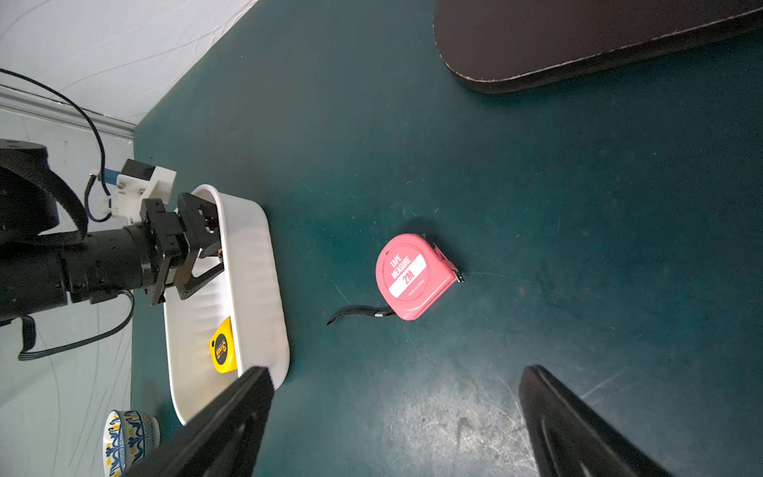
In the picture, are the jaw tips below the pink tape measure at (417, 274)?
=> yes
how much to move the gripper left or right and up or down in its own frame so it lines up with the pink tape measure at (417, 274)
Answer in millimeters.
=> 19 millimeters right and 33 millimeters down
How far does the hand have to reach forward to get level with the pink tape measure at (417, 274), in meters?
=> ~0.114 meters
